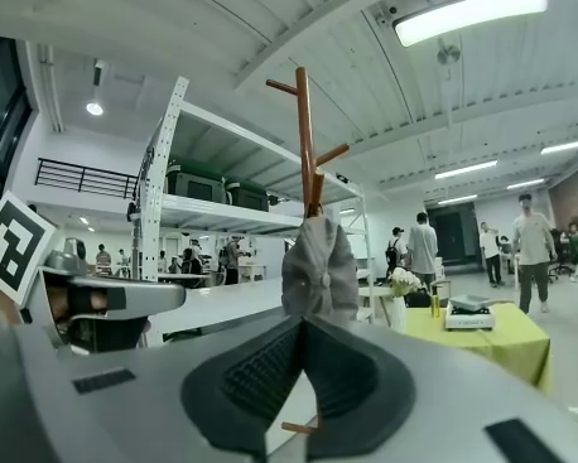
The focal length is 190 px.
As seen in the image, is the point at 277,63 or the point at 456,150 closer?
the point at 277,63

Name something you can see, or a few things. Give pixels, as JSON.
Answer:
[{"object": "cap", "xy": [319, 269]}]

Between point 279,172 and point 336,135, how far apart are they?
1571 millimetres

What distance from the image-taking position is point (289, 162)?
1.212 metres

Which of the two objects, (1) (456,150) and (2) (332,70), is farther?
(1) (456,150)

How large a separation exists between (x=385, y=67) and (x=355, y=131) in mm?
1053

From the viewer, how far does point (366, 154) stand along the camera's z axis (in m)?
2.702

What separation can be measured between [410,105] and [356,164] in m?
1.498

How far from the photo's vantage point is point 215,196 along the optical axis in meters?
0.877

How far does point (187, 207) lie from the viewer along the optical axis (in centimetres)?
64.3

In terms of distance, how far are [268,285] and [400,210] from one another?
13.675ft

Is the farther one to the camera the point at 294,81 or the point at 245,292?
the point at 294,81

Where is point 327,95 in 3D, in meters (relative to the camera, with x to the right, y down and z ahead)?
(0.392, -1.448, 1.720)

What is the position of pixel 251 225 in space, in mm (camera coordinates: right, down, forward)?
(-216, -36, 1093)

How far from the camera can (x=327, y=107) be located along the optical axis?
1.907 meters

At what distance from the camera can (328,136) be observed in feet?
8.083

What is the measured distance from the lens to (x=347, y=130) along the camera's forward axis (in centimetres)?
231.7

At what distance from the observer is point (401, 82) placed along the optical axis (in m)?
1.435
